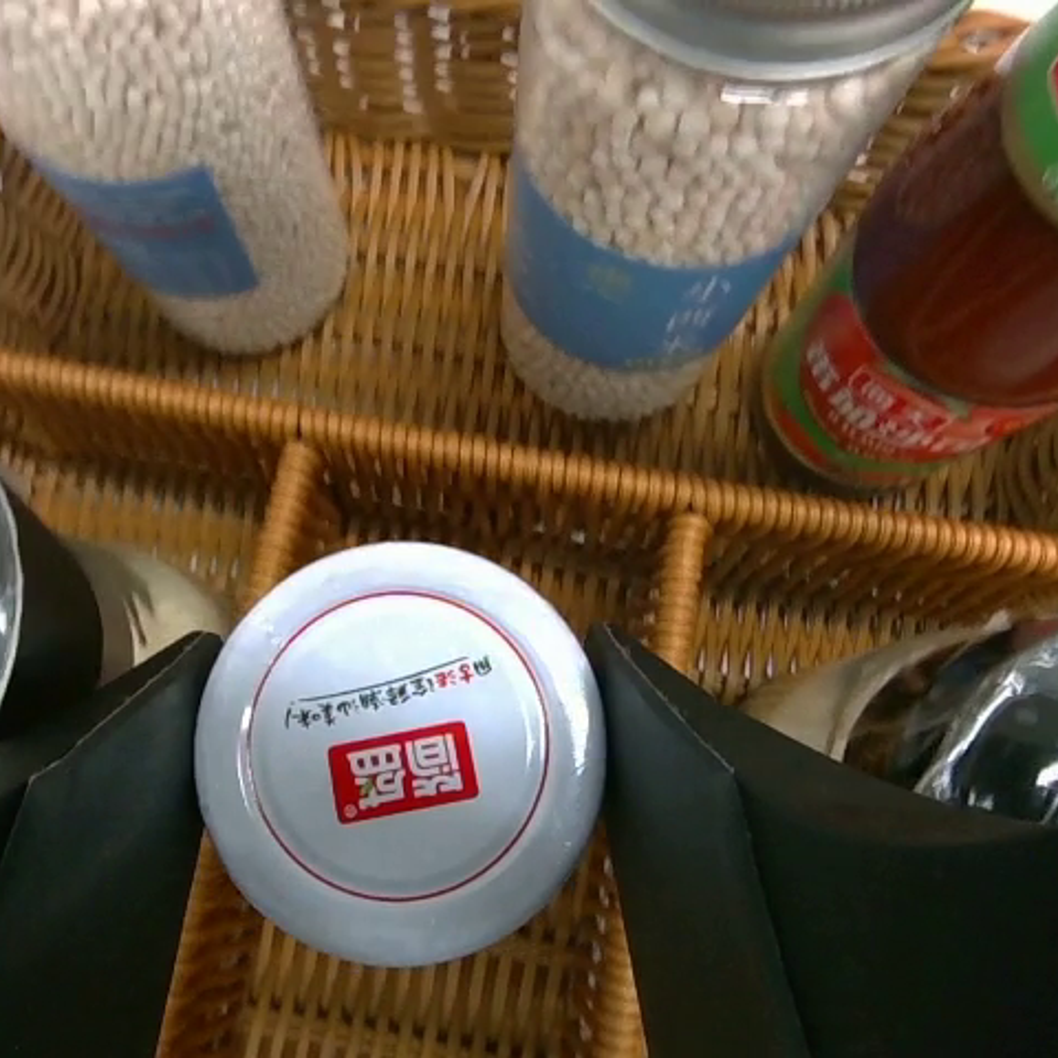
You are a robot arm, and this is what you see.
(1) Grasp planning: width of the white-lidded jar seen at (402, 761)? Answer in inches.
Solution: 2.2
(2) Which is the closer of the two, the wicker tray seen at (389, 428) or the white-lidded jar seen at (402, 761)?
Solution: white-lidded jar
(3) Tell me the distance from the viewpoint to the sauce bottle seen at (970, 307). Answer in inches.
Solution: 5.2
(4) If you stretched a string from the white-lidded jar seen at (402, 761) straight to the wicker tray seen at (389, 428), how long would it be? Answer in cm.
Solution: 8.6
